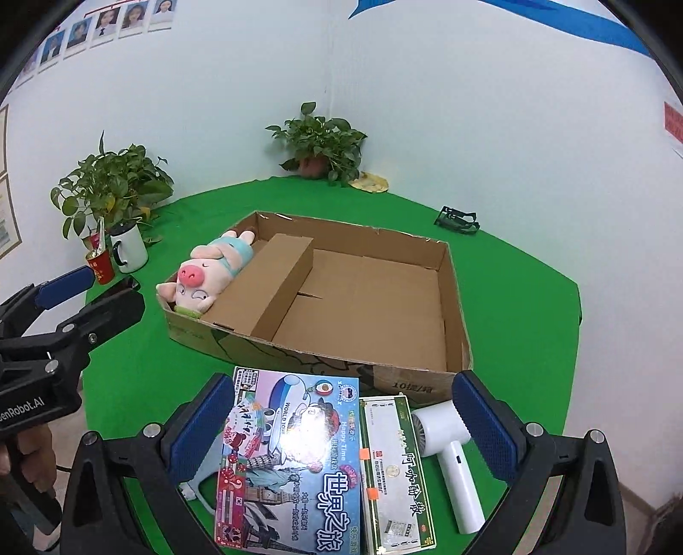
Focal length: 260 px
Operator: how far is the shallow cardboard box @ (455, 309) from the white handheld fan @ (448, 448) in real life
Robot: 0.218 m
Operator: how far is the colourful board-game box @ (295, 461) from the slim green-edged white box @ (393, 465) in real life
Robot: 0.100 m
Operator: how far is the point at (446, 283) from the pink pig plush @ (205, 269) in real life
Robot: 0.419 m
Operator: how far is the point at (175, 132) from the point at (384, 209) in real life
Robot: 0.956 m
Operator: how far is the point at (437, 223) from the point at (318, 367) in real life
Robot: 0.768 m
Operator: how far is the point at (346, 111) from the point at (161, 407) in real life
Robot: 1.439 m
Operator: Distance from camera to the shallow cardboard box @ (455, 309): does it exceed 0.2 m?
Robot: yes
